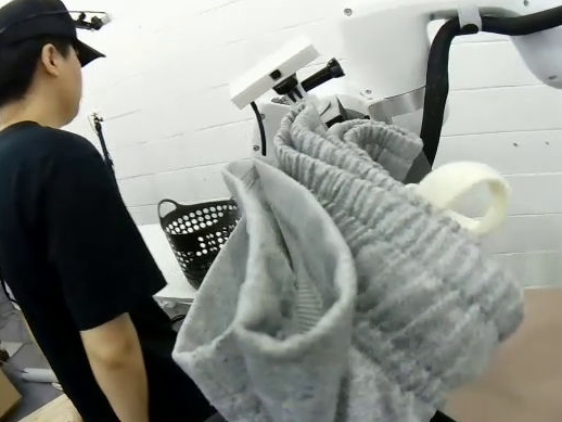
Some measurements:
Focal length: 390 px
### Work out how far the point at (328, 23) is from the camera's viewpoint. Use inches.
62.3 inches

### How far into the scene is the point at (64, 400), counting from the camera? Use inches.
72.5 inches

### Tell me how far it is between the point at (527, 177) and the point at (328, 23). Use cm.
110.9 centimeters

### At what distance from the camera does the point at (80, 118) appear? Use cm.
217.1 centimeters

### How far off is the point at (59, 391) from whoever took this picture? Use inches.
76.3 inches

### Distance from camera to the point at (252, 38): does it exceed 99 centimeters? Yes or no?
yes

